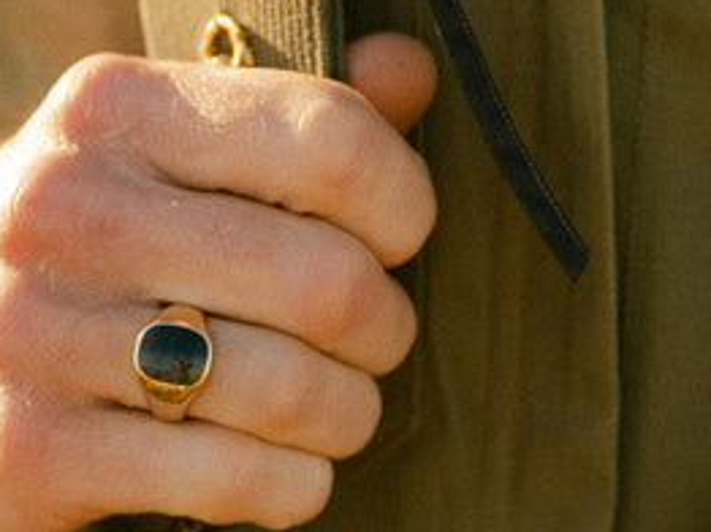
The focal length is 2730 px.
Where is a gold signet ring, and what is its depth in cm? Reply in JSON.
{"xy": [175, 359], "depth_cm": 55.9}
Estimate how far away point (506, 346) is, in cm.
59.0
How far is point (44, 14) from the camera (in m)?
0.651
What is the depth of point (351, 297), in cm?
56.0
